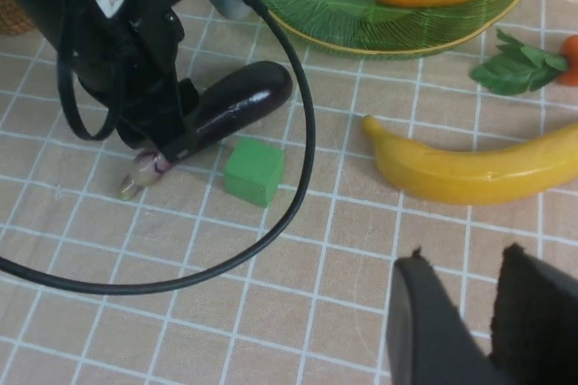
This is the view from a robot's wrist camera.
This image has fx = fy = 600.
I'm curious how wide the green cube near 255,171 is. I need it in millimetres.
45 millimeters
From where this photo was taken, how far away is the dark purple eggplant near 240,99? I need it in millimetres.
473 millimeters
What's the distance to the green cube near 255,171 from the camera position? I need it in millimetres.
436 millimeters
